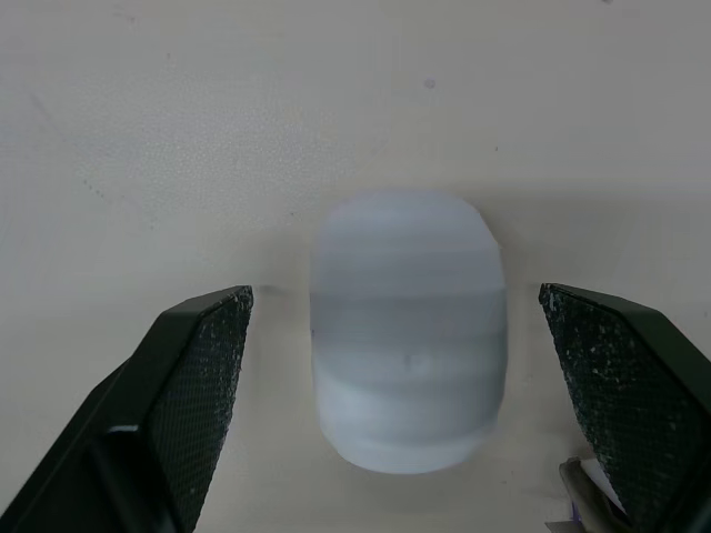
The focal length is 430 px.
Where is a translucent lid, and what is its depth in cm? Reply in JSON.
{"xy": [408, 379], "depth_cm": 8.6}
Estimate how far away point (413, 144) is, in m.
0.121
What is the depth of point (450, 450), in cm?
9.0
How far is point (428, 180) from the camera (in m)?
0.121
